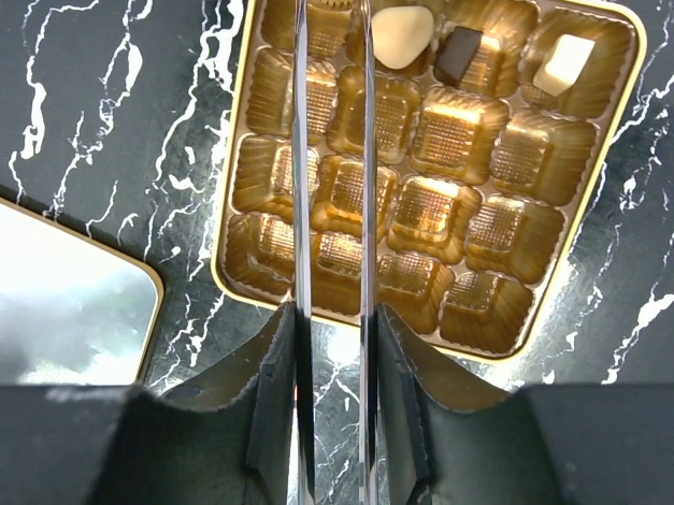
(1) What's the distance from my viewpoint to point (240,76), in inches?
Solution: 8.2 in
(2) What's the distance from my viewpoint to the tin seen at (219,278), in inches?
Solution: 9.3 in
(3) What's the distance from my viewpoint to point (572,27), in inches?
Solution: 7.7 in
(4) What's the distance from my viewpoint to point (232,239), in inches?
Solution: 9.5 in
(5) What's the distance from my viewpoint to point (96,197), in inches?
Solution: 11.6 in
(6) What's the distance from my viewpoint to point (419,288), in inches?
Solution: 10.6 in
